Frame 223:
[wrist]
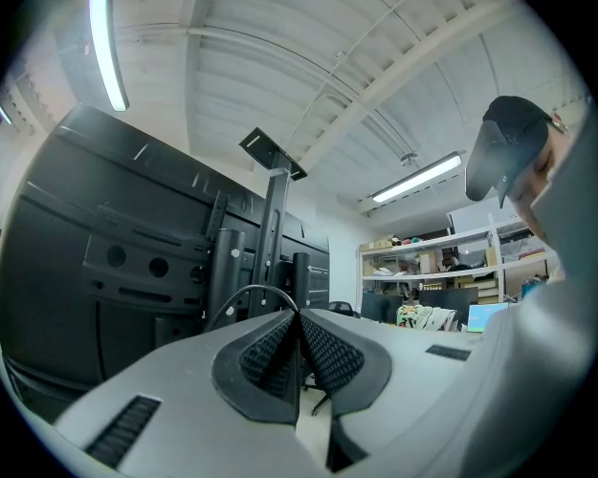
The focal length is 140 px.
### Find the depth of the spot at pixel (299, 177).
Approximately 1.8 feet

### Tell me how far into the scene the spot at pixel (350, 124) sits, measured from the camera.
Approximately 3.8 feet

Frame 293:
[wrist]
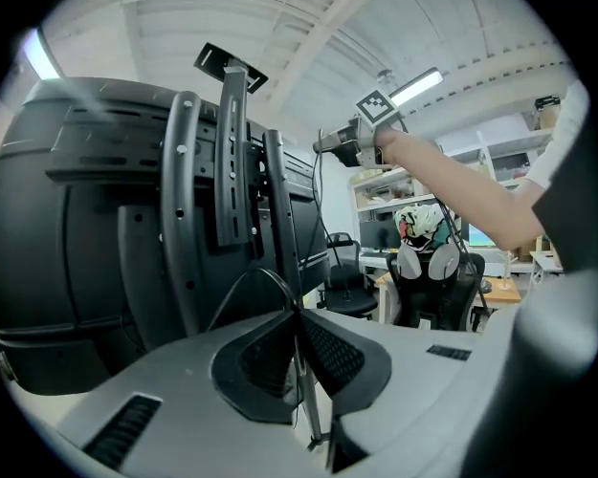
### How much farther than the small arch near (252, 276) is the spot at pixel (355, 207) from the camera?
Approximately 7.0 feet

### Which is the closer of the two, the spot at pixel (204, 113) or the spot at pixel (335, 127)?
The spot at pixel (204, 113)

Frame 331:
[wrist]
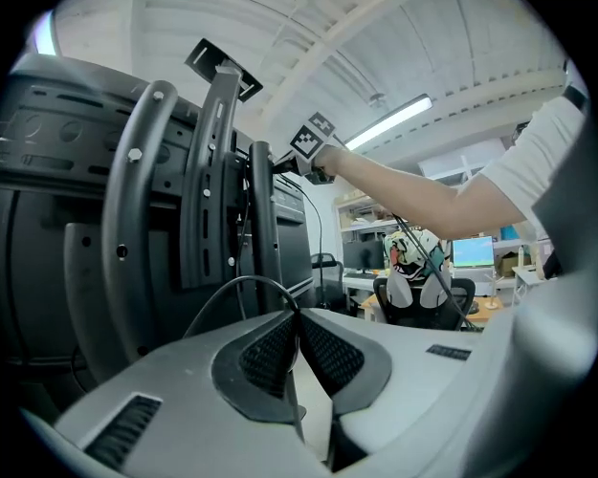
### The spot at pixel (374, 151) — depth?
Approximately 8.2 feet

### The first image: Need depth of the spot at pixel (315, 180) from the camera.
Approximately 7.6 feet

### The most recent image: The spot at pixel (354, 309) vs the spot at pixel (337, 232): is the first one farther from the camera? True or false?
False

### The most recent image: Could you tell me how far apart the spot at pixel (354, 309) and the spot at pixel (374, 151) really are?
Approximately 9.7 feet

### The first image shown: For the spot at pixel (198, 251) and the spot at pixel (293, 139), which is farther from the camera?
The spot at pixel (293, 139)

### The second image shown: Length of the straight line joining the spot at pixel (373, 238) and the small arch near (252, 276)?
Approximately 6.9 feet

